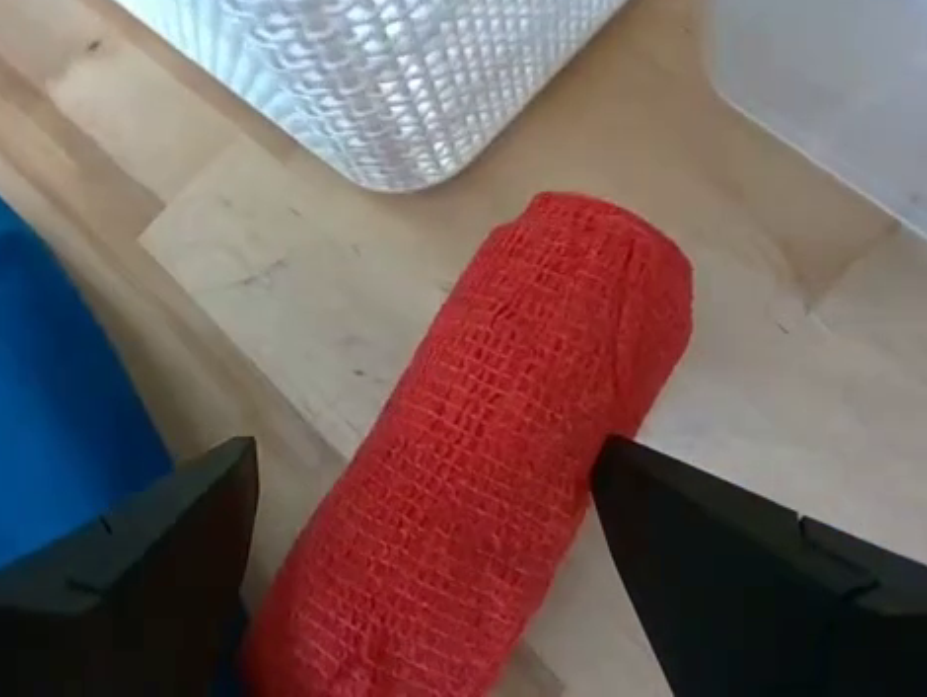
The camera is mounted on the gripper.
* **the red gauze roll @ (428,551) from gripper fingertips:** 0.017 meters
